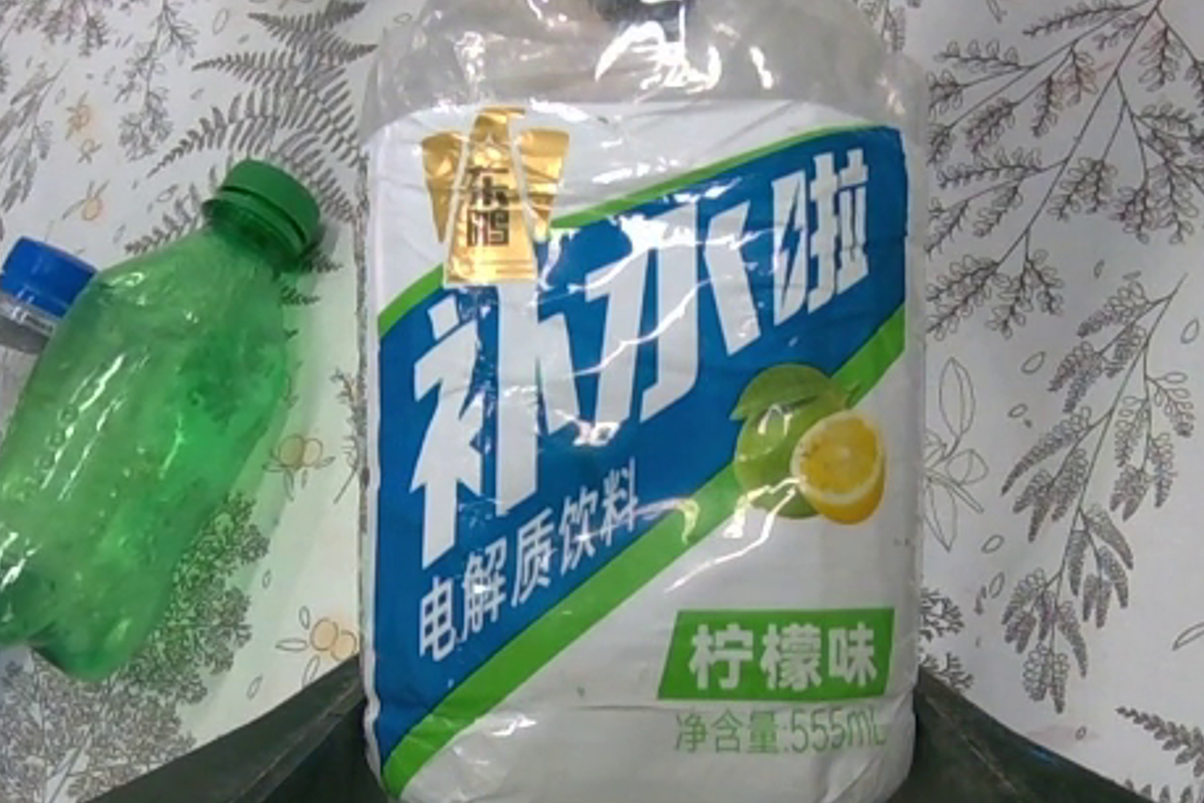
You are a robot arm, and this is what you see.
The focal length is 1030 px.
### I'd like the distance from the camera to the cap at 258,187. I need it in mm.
311 mm

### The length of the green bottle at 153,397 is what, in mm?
158 mm

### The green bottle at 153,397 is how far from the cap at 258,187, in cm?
8 cm

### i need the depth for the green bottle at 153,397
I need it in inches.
11 in

